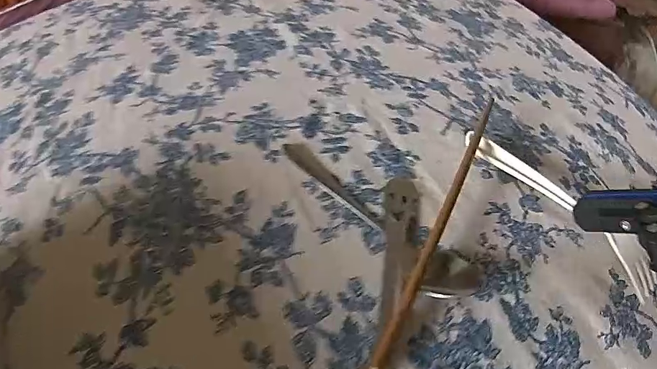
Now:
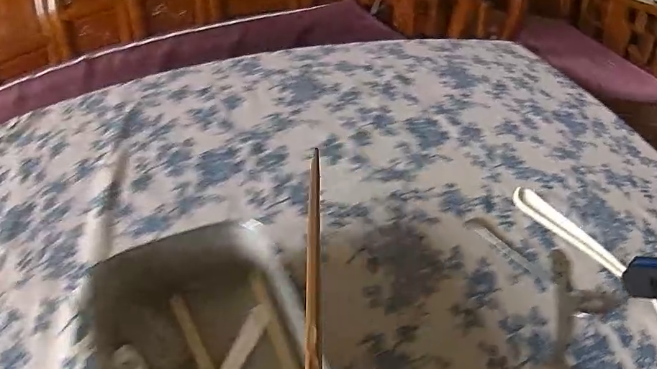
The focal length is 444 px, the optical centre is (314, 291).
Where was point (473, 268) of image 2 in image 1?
[263, 221]
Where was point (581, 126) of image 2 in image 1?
[488, 26]
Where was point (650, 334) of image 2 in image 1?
[572, 313]
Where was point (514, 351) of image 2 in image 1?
[305, 358]
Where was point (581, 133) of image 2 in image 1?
[486, 33]
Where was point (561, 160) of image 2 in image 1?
[448, 63]
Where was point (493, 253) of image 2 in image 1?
[302, 195]
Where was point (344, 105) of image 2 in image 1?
[162, 29]
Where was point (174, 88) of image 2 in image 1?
[2, 45]
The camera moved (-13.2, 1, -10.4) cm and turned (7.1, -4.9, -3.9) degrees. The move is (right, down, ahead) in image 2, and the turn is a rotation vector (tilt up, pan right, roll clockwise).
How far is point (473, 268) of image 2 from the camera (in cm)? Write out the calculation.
Match in image 1: (263, 221)
Lens distortion: too large to triangulate
Depth by eye ~ 33.7 cm
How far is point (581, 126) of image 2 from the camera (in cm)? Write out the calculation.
Match in image 1: (488, 26)
Lens distortion: too large to triangulate
Depth by eye ~ 49.2 cm
